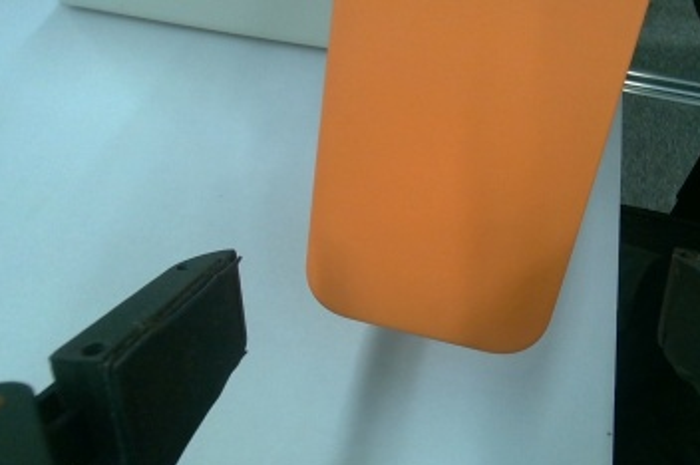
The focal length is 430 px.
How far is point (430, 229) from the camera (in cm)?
12.0
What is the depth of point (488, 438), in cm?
16.6
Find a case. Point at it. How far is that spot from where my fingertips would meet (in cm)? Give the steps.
Where the fingertips would meet: at (442, 267), depth ≈ 11.4 cm
Case: at (462, 169), depth ≈ 11.3 cm
Ahead = object depth - fingertip depth = 11.3 - 11.4 = -0.1 cm
Right of the fingertips ≈ 0.5 cm
Down from the fingertips ≈ -2.5 cm
Total distance = sqrt(ahead^2 + right^2 + down^2) = sqrt((-0.1)^2 + 0.5^2 + (-2.5)^2) = 2.6 cm
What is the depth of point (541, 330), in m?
0.12
